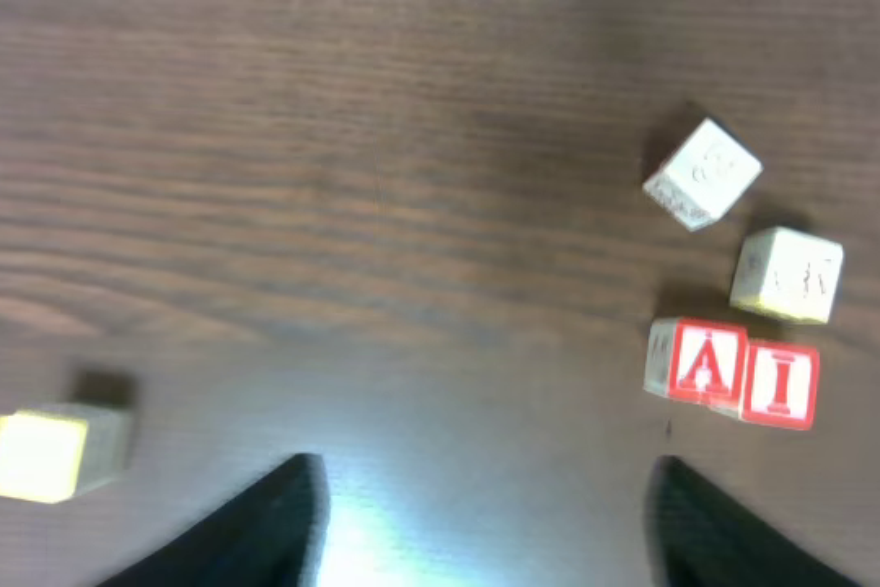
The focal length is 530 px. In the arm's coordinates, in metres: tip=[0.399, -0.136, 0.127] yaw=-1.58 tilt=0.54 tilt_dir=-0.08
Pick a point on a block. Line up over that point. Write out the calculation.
Block: pixel (703, 178)
Where the gripper would land: (464, 396)
Error right in the image ≈ 0.094 m
Error up in the image ≈ 0.091 m
Image right, in the arm's axes = (cos(yaw), sin(yaw)) = (cos(-1.58), sin(-1.58)) = (-0.009, -1.000)
Image up, in the arm's axes = (-sin(yaw), cos(yaw)) = (1.000, -0.009)
Move = error right × image right + error up × image up = 0.094 × (-0.009, -1.000) + 0.091 × (1.000, -0.009) = (0.090, -0.095) m
New position = tip + move = (0.399, -0.136) + (0.090, -0.095) = (0.489, -0.231) m
Distance to move = √(0.090² + (-0.095)²) = 0.131 m
Lined up before moving (within 0.02 m)? 0.131 ≥ 0.02, so no
